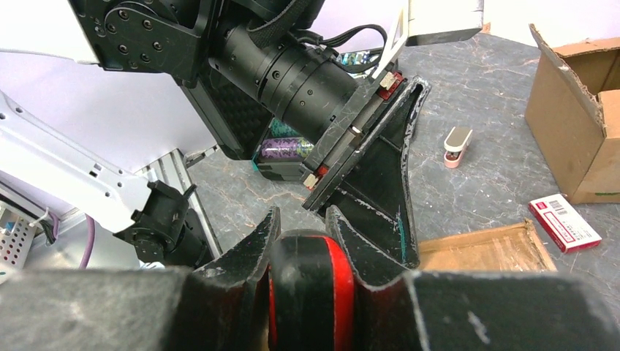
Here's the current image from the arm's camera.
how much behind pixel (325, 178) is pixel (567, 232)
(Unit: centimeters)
17.4 centimeters
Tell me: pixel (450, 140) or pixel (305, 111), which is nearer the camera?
pixel (305, 111)
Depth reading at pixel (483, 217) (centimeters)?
41.9 centimeters
